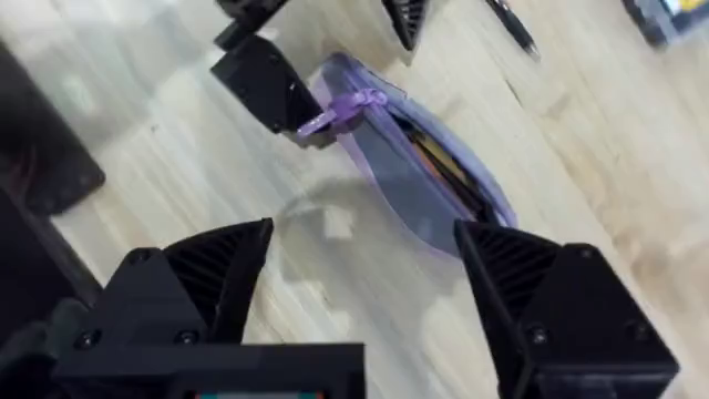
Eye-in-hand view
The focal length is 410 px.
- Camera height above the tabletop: 16.0 in
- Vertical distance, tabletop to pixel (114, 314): 12.3 in
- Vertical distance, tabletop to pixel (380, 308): 0.0 in
